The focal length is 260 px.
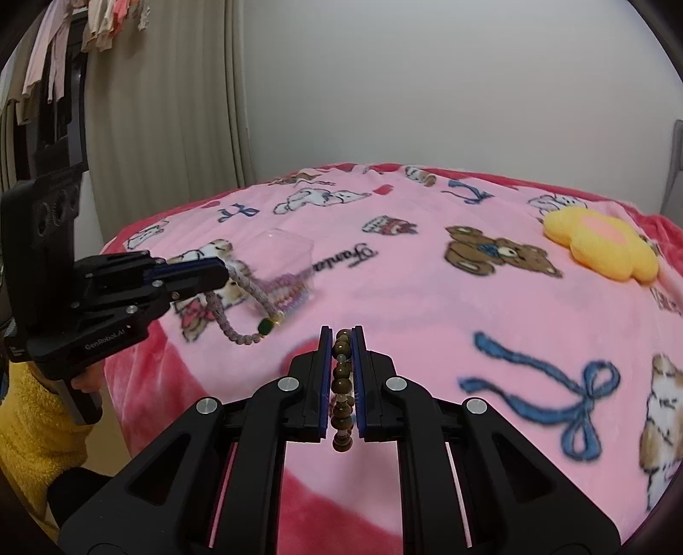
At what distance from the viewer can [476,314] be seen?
0.28m

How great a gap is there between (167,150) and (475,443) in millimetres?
2167

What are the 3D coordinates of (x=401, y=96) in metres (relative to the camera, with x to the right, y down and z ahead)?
(0.327, -0.935, 1.162)

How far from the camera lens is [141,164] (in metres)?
1.37

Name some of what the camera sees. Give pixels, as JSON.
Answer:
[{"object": "clear box", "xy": [281, 265]}, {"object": "speckled grey bracelet", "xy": [239, 299]}]

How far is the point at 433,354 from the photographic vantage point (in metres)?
0.24

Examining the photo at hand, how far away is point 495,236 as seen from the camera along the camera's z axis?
45.8cm

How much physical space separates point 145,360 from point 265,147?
213.1 centimetres

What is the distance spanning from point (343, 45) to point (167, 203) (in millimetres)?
1668

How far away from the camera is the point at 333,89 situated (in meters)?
1.38

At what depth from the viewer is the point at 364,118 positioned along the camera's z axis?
1366 millimetres

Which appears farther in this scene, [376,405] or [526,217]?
[526,217]

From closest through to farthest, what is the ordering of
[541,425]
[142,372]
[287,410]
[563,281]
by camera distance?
[287,410] < [541,425] < [142,372] < [563,281]

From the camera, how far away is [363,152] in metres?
1.48

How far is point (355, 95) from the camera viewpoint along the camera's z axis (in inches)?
51.91

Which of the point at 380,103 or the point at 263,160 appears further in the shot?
the point at 263,160

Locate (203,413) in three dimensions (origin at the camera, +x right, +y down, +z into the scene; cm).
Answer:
(-4.0, 4.2, 6.1)

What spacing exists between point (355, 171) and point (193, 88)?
61.72 inches
